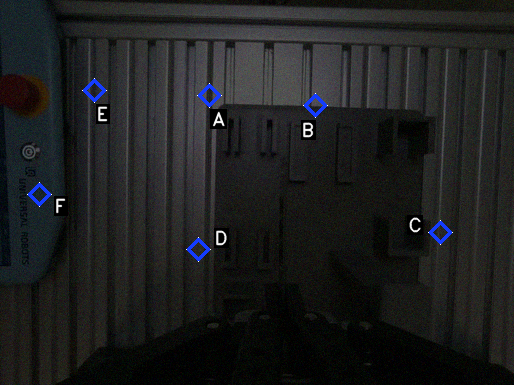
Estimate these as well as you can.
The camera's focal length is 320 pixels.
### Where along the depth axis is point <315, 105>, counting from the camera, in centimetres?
32.1

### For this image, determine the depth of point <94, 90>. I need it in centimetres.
32.1

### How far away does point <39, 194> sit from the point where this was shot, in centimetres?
28.5

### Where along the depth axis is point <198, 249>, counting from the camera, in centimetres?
32.6

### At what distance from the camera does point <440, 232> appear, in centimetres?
32.8

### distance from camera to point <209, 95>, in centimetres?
32.3

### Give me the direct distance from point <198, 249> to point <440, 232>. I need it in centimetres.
25.3

